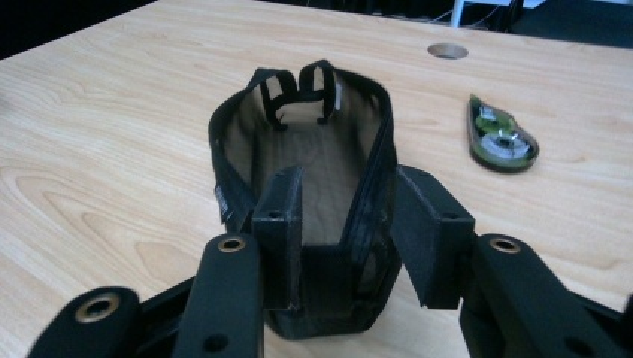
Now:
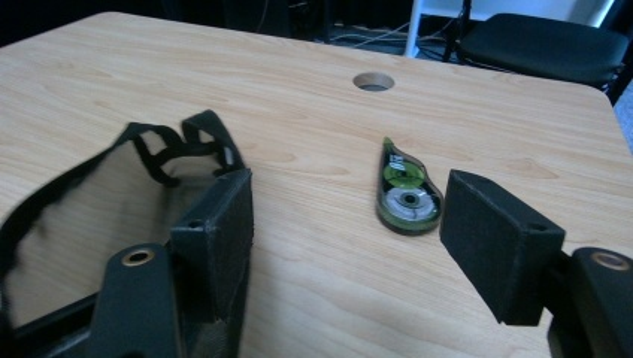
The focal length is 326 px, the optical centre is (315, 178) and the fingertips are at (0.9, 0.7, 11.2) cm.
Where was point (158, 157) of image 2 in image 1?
[275, 102]
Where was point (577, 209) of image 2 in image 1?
out of view
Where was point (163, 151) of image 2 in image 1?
[279, 97]
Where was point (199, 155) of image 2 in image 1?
[309, 102]
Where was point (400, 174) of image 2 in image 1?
[491, 123]
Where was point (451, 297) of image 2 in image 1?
[551, 221]
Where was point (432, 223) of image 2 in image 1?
[528, 160]
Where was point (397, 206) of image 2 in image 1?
[495, 146]
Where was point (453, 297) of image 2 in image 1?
[553, 221]
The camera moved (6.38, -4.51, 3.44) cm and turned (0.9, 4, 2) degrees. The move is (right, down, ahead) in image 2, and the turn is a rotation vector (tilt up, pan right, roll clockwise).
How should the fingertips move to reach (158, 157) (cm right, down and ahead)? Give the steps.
Match in image 1: (275, 102)
Lens distortion: small
Without the rotation = (275, 102) rotated by (-0.9, -4, -2) degrees = (249, 108)
Disparity in x = 249 - 158 = 91 px
Pixels from centre = 249 - 315 = -66 px
Depth = (focal length * move right - pixels from centre * move ahead) / disparity = (326 * 6.38 - (-66) * 3.44) / 91 = (2079.88 - (-227.04)) / 91 = 2306.92 / 91 = 25.4 cm
Right of the camera = (x - centre x) * depth / focal length = (158 - 315) * 25.4 / 326 = -12.2 cm
Down from the camera = (y - centre y) * depth / focal length = (157 - 178) * 25.4 / 326 = -1.6 cm
Offset = (right, down, depth) - fingertips = (-12.2, -1.6, 25.4) - (0.9, 0.7, 11.2) = (-13.1, -2.3, 14.2) cm
If I closed now, would that point be between the fingertips? no
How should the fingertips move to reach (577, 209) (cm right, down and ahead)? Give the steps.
Match in image 1: out of view, so can't triangulate
Depth ≈ 24.2 cm
Right of the camera ≈ 19.6 cm
Down from the camera ≈ 2.3 cm
Offset = (right, down, depth) - fingertips = (19.6, 2.3, 24.2) - (0.9, 0.7, 11.2) = (18.7, 1.6, 13.0) cm
If I closed now, would that point be between the fingertips? no
